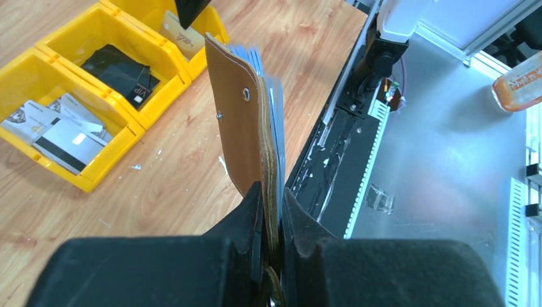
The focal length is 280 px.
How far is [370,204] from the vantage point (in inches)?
20.48

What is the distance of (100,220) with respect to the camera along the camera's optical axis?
39.8 centimetres

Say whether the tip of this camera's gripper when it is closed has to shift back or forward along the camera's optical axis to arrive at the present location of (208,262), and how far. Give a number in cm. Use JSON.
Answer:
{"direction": "back", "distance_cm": 11.4}

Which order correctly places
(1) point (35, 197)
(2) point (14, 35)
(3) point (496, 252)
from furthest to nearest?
(3) point (496, 252)
(2) point (14, 35)
(1) point (35, 197)

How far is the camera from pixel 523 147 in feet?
2.275

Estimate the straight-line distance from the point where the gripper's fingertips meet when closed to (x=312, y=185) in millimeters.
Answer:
364

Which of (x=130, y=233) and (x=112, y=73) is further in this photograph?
(x=112, y=73)

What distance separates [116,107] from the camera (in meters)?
0.386

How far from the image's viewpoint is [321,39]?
0.640 metres

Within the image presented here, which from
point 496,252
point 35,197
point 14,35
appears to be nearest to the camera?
point 35,197

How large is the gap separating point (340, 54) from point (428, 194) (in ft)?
1.196

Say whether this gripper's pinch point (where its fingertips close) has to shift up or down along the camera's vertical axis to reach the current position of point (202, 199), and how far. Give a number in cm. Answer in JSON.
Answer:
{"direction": "down", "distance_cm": 5.2}

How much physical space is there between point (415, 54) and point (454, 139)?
0.804 feet

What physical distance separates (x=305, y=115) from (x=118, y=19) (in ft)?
1.171

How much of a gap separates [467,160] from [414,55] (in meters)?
0.292

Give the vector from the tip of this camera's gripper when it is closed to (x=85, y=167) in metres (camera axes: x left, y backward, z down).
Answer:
(0.261, -0.226, -0.004)

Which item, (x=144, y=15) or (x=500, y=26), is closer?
(x=144, y=15)

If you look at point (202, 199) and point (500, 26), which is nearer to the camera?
point (202, 199)

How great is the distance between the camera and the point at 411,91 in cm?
66.0

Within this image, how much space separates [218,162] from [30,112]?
0.286 metres

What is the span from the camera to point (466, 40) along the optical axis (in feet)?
2.457

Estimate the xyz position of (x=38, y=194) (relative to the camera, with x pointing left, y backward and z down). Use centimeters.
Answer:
(33.9, -38.9, 5.4)

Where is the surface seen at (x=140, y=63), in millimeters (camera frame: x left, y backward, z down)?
(239, -485, -164)

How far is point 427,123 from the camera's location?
634 millimetres

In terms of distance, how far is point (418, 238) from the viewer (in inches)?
20.59

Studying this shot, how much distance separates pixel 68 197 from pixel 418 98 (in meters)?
0.721

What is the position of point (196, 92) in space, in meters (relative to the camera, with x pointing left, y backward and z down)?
(0.147, -0.509, -0.118)
